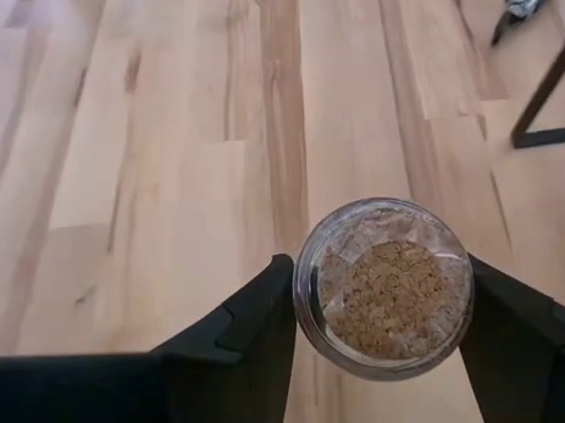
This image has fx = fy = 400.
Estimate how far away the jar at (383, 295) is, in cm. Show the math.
True size ≈ 3.8 cm
Opposite edges: (383, 199), (383, 379)
Size in the image = 379 - 199 = 180 px
Distance = focal length × true size / size in the image = 400 × 3.8 / 180 = 8.4 cm
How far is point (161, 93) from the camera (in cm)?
31.6
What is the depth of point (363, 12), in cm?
34.4
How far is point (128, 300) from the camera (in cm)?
24.5
